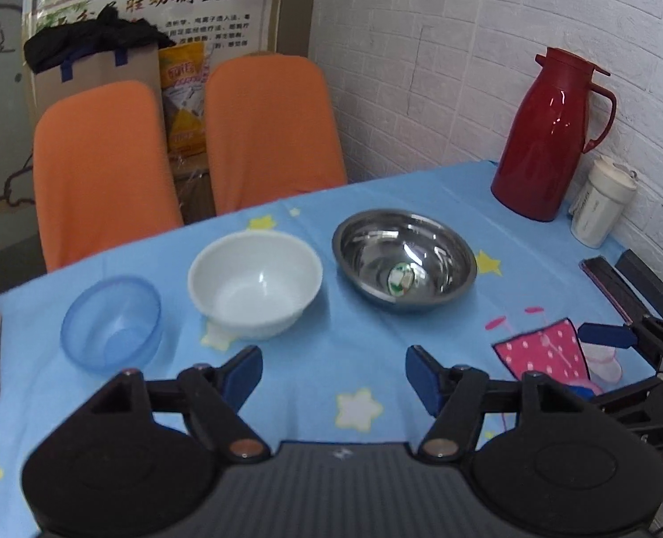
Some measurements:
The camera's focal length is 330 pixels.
Okay, the spot at column 418, row 310 versus the white tumbler near column 602, row 205: which one's closer to the camera?
the spot at column 418, row 310
Depth check: is the red thermos jug near column 553, row 136 in front of the white bowl near column 256, row 283 from the camera's point of view?
no
The spot at column 472, row 387 and the blue tablecloth near column 380, row 344: which one is nearer to the camera?
the spot at column 472, row 387
Measure how far the red thermos jug near column 553, row 136 and the white bowl near column 256, row 283 are from each other.
0.482 meters
distance from camera to the steel bowl near column 404, row 260?
0.354 meters
Estimate the distance between the camera and the translucent blue bowl near column 111, row 323.
0.268 meters
